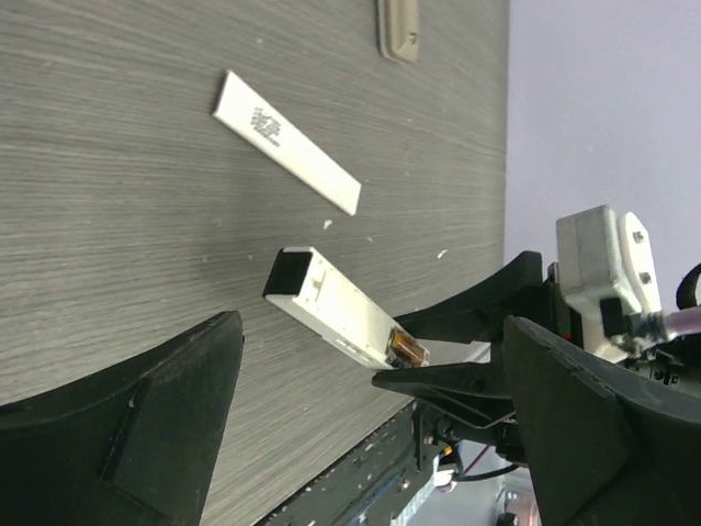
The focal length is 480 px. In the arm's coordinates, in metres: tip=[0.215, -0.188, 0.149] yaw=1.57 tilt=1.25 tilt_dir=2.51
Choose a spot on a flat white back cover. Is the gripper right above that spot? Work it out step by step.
Flat white back cover: pixel (287, 142)
Spot straight below the gripper: (111, 304)
Offset right in the image: about 0.114 m
Offset up in the image: about 0.098 m
Image right, in the arm's axes = (cos(yaw), sin(yaw)) = (cos(1.57), sin(1.57)) = (0.001, 1.000)
Image up, in the arm's axes = (-sin(yaw), cos(yaw)) = (-1.000, 0.001)
Move = offset right * image right + offset up * image up = 0.114 * (0.001, 1.000) + 0.098 * (-1.000, 0.001) = (-0.098, 0.114) m
New position = tip + move = (0.215, -0.188) + (-0.098, 0.114) = (0.117, -0.074) m
Distance to move = sqrt((-0.098)^2 + 0.114^2) = 0.150 m
Lined up (within 0.02 m)? 0.150 >= 0.02, so no
